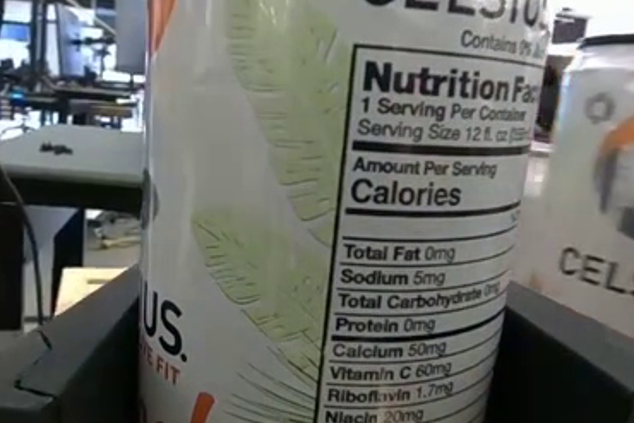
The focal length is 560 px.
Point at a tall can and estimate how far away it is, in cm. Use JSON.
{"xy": [353, 17], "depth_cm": 5.8}
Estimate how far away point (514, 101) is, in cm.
6.5
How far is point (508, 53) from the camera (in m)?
0.063
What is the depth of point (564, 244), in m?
0.145
